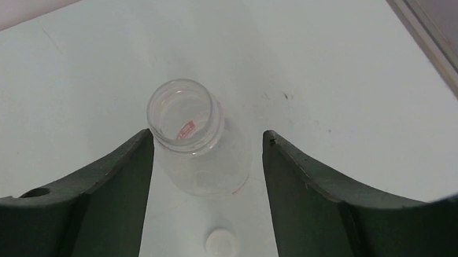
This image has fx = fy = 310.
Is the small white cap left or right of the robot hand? Right.
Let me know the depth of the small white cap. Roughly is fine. 31 cm.
